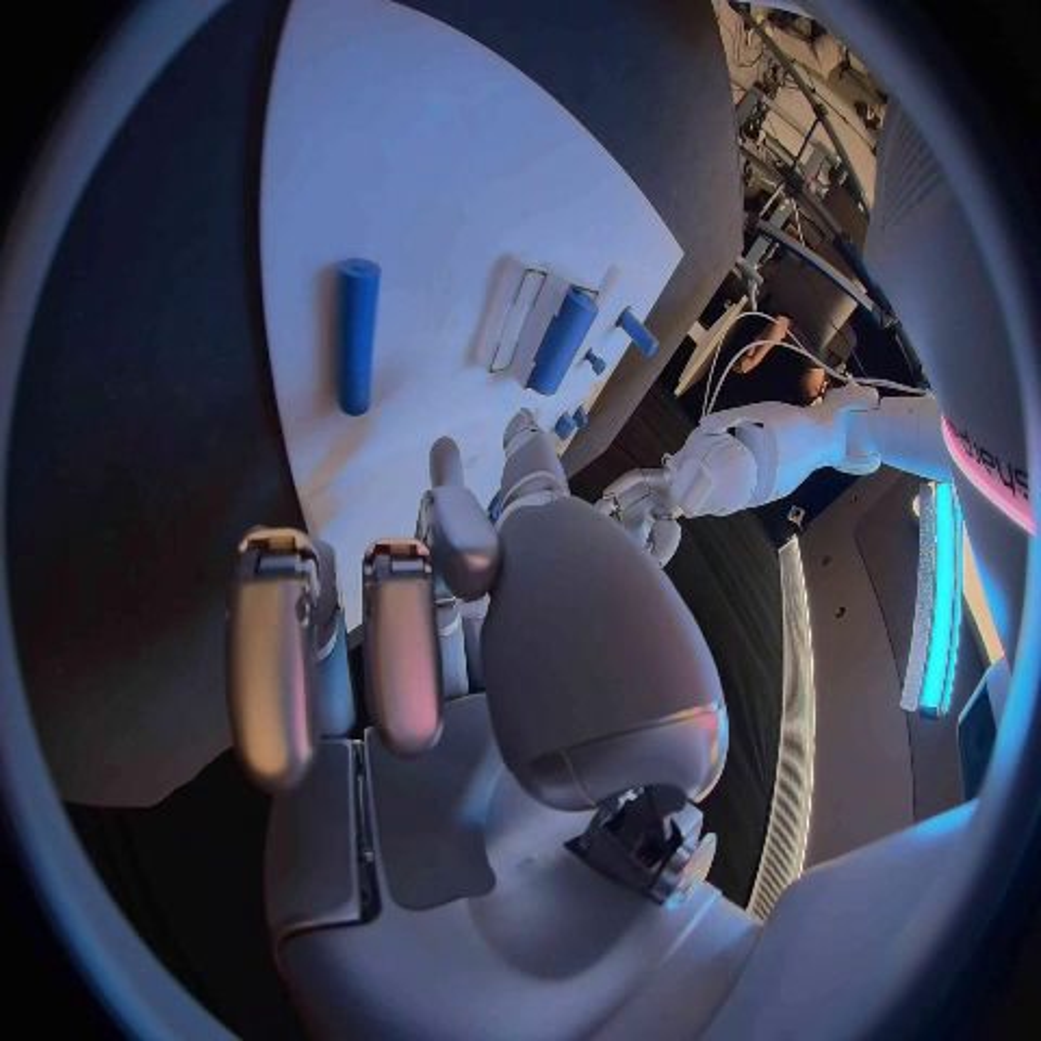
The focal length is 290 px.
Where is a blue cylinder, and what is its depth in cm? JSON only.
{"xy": [358, 280], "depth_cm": 7.2}
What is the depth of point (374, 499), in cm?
18.3
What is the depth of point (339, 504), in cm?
15.7
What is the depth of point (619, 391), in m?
0.491
